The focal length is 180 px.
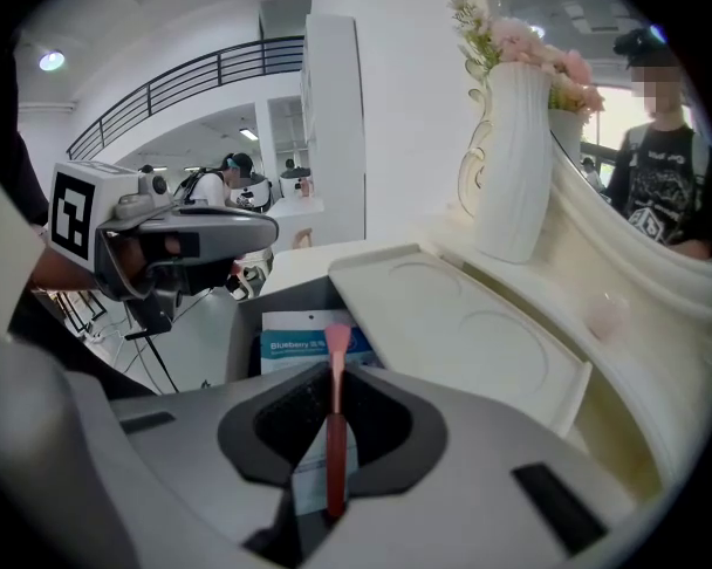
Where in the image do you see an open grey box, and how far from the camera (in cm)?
(246,334), 17.4 cm

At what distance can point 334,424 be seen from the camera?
0.306ft

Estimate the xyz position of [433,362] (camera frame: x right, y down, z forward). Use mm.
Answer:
(54, 54, 113)

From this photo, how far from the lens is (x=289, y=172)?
2.088m

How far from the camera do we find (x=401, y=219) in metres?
0.616

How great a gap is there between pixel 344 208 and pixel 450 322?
96.4 cm

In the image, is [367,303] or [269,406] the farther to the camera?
[367,303]

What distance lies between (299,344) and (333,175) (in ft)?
3.104

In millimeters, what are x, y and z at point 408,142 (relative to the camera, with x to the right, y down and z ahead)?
(167, -435, 449)

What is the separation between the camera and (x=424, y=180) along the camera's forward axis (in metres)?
0.427

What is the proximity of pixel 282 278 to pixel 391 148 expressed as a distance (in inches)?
23.79

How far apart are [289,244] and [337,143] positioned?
0.626m

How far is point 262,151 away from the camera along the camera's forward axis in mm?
2264

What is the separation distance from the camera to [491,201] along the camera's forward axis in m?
0.176

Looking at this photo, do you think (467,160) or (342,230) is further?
(342,230)

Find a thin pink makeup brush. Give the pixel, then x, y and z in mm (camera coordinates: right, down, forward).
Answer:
(335,432), at (-11, 91, 89)

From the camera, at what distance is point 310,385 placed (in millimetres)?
84

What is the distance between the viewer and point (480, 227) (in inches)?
7.94

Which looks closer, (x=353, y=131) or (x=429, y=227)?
(x=429, y=227)
